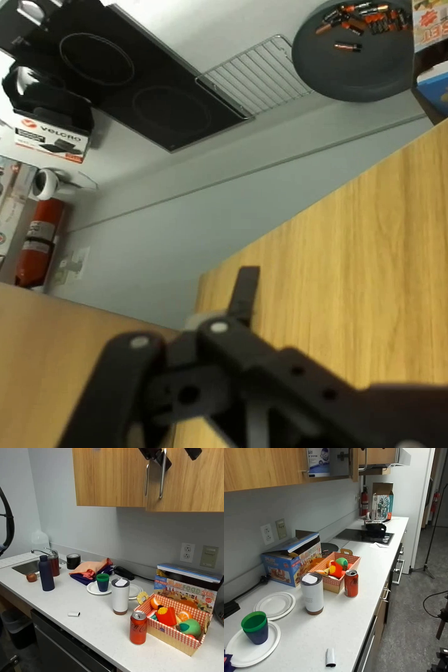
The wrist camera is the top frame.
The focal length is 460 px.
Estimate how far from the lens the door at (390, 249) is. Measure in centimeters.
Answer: 24.1 cm
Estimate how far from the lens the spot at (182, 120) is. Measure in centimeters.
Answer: 111.1 cm
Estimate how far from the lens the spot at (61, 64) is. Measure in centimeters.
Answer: 99.6 cm
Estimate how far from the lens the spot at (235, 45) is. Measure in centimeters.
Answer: 86.0 cm
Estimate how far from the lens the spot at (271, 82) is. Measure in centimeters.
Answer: 93.6 cm
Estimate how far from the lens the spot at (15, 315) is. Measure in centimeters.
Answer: 38.7 cm
